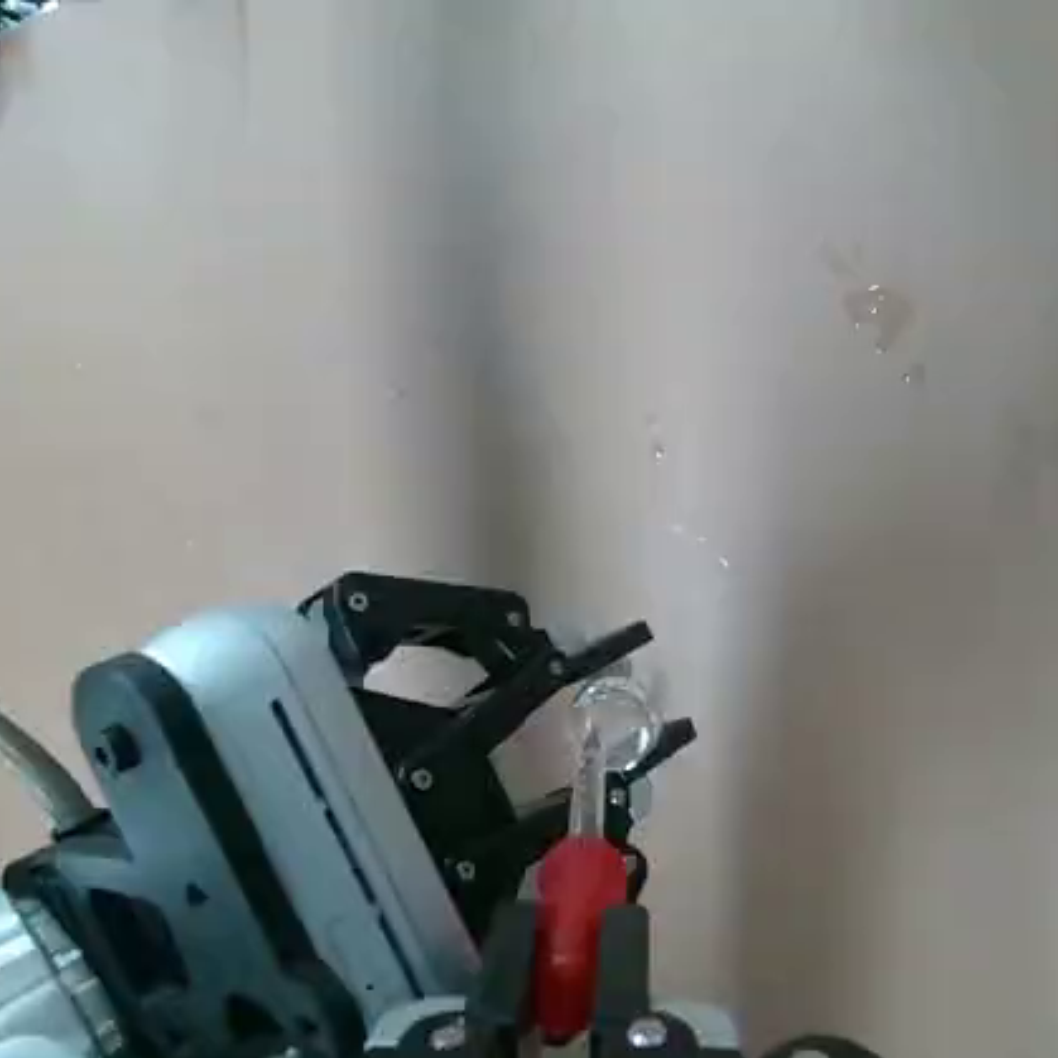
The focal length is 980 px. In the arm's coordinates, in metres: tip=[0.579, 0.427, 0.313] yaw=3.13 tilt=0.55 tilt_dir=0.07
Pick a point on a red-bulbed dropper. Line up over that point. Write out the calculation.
Red-bulbed dropper: at (579, 882)
Going straight down, the gripper lands at: (989, 638)
Offset right in the picture ≈ 0.000 m
Offset up in the picture ≈ 0.012 m, ignoring height (the point only appears below the landing spot because of the viewpoint)
Picture right, in the arm's axes = (cos(yaw), sin(yaw)) = (cos(3.13), sin(3.13)) = (-1.000, 0.012)
Picture up, in the arm's axes = (-sin(yaw), cos(yaw)) = (-0.012, -1.000)
Move = offset right * picture right + offset up * picture up = 0.000 * (-1.000, 0.012) + 0.012 * (-0.012, -1.000) = (0.000, -0.012) m
Target = tip + move = (0.579, 0.427) + (0.000, -0.012) = (0.579, 0.415) m
Length of the move = sqrt(0.000^2 + (-0.012)^2) = 0.012 m
Already lined up (within 0.02 m)? 0.012 < 0.02, so yes
